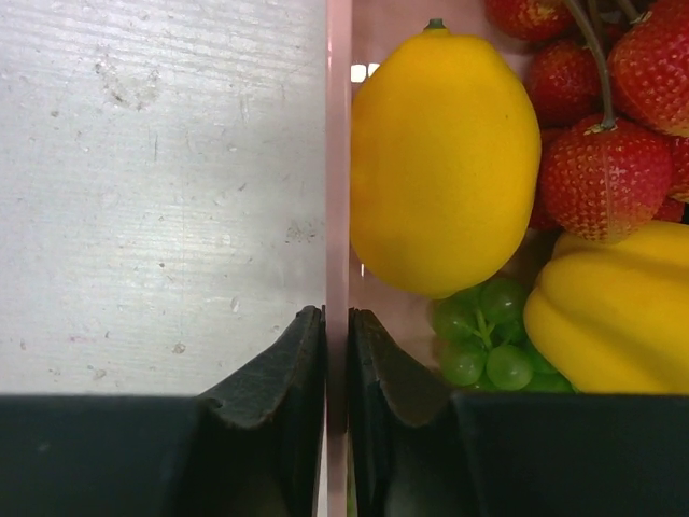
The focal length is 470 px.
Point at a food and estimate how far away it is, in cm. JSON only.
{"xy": [445, 128], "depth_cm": 12.7}
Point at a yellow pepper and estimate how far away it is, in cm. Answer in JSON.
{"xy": [666, 311], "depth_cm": 13.5}
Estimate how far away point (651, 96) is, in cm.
12.0
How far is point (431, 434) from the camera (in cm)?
4.3
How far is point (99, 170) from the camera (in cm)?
18.0
